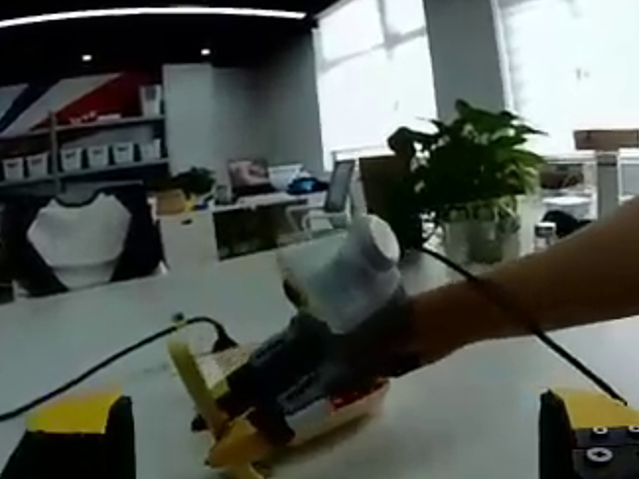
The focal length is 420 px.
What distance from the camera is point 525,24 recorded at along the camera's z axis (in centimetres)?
212.7

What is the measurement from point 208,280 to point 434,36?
266.1 centimetres

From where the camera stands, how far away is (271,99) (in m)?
5.113

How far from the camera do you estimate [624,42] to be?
1.611 meters

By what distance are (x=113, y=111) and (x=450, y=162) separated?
15.869ft

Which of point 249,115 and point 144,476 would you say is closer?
point 144,476

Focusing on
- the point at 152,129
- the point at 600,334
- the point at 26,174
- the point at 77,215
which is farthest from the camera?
the point at 152,129

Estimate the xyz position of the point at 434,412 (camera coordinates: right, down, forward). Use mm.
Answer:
(110, 170, 367)

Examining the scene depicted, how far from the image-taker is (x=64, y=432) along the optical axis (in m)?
0.084

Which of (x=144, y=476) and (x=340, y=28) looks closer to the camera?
(x=144, y=476)

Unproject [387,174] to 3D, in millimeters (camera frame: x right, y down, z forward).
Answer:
(186, -178, 1116)

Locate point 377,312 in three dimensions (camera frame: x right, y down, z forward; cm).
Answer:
(3.8, 4.8, 26.8)

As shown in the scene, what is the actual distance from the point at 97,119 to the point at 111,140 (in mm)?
327

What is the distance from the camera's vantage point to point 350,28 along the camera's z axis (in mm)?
3665

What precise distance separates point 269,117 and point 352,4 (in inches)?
80.40

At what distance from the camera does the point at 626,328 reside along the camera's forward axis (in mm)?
436

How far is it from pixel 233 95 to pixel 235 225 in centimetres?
214.4

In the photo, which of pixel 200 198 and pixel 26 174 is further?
pixel 26 174

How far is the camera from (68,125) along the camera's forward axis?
13.545 ft

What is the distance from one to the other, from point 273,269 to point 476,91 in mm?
2236

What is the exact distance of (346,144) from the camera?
13.238 ft

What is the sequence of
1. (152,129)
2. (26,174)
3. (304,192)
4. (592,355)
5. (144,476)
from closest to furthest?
(144,476), (592,355), (304,192), (26,174), (152,129)

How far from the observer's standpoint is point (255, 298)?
794mm
